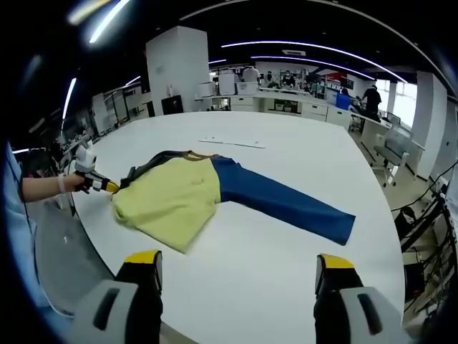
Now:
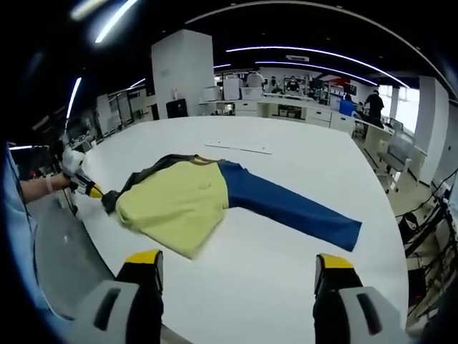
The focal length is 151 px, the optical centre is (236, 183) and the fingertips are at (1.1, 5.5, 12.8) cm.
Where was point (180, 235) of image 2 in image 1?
[174, 230]
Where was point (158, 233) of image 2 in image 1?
[153, 229]
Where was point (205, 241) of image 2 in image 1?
[198, 235]
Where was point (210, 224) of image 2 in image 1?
[202, 219]
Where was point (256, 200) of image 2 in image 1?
[248, 194]
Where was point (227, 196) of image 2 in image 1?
[219, 190]
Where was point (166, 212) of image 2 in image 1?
[160, 208]
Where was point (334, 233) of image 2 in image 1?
[326, 227]
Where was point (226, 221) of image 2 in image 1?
[218, 215]
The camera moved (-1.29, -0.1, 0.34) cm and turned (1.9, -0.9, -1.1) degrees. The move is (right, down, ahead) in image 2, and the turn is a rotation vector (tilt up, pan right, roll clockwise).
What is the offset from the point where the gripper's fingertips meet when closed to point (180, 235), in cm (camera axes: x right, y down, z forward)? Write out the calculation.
Match in image 1: (174, 230)
Lens distortion: small
Corrected for the turn = (174, 230) rotated by (-1.9, 0.9, 1.1) degrees = (175, 234)
Parallax in x = 175 - 180 = -5 px, too small to triangulate
Estimated depth ~ 26.9 cm
Right of the camera ~ -10.9 cm
Down from the camera ~ 10.1 cm
Offset = (right, down, depth) - fingertips = (-10.9, 10.1, 26.9) - (1.1, 5.5, 12.8) = (-12.0, 4.6, 14.1) cm
Would the fingertips close on that exact spot? no
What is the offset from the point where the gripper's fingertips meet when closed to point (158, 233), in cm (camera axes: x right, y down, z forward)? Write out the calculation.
Match in image 1: (153, 229)
Lens distortion: too large to triangulate
Estimated depth ~ 27.2 cm
Right of the camera ~ -16.3 cm
Down from the camera ~ 10.4 cm
Offset = (right, down, depth) - fingertips = (-16.3, 10.4, 27.2) - (1.1, 5.5, 12.8) = (-17.4, 4.9, 14.4) cm
Would the fingertips close on that exact spot? no
